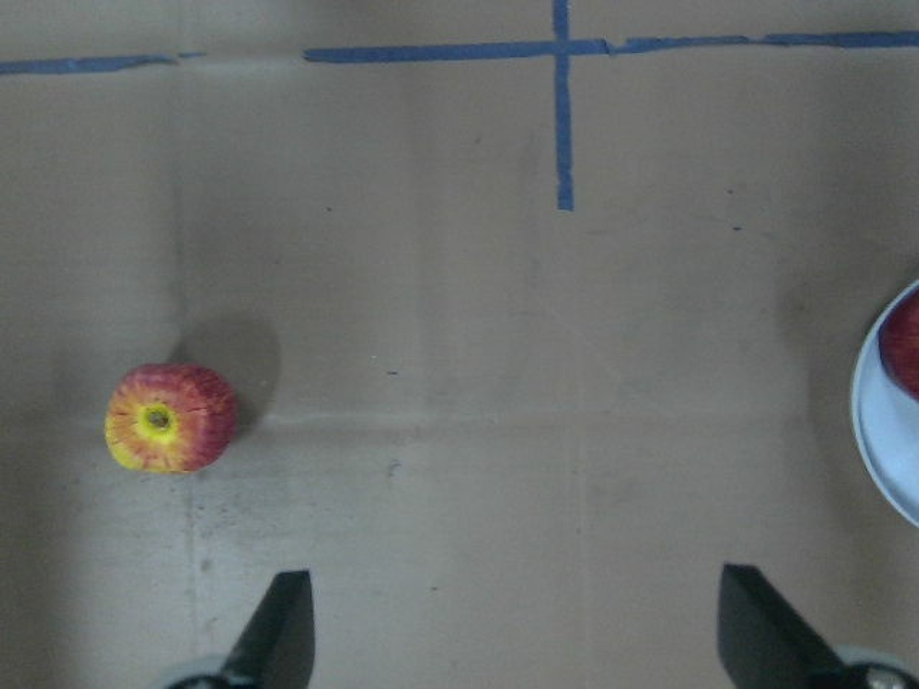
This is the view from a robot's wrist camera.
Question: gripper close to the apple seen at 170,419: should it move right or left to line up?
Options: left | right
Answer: left

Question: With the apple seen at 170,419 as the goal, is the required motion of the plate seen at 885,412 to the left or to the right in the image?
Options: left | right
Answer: left

